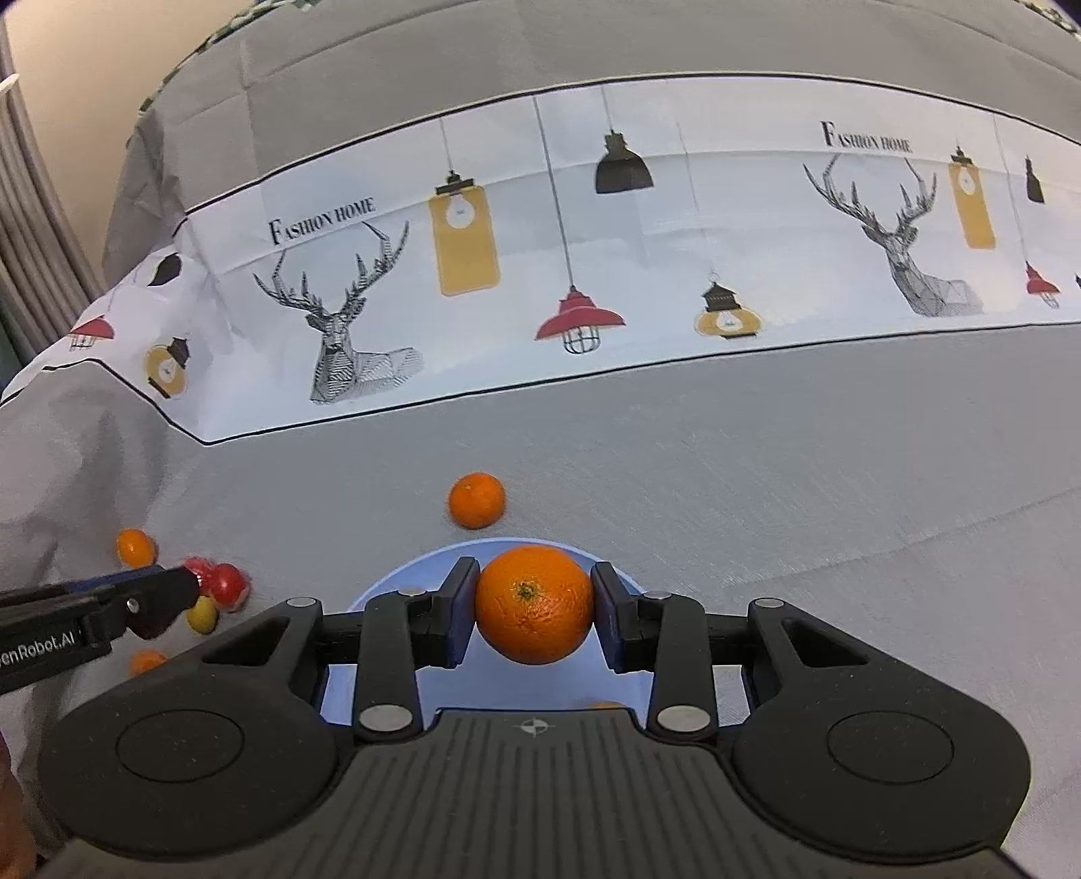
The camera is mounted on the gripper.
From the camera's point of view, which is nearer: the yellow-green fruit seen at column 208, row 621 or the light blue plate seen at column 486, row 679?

light blue plate

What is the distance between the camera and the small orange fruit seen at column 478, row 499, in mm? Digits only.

320

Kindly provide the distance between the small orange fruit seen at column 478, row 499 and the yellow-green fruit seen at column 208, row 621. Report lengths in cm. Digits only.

22.0

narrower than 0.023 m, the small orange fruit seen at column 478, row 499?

no

